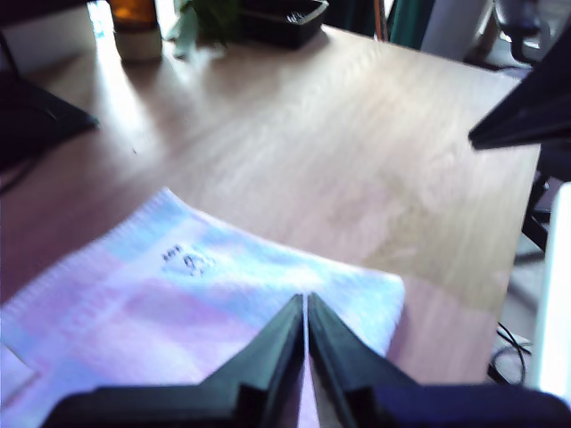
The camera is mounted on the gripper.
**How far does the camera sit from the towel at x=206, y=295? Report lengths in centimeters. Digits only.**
29.7

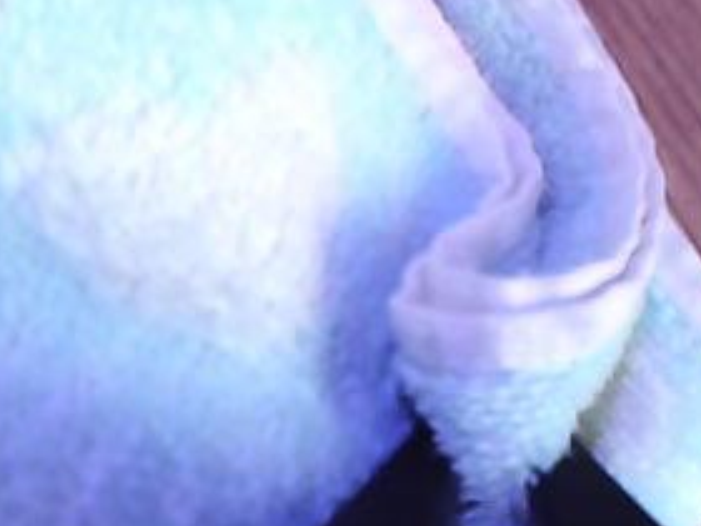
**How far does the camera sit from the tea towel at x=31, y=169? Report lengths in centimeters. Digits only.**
13.0

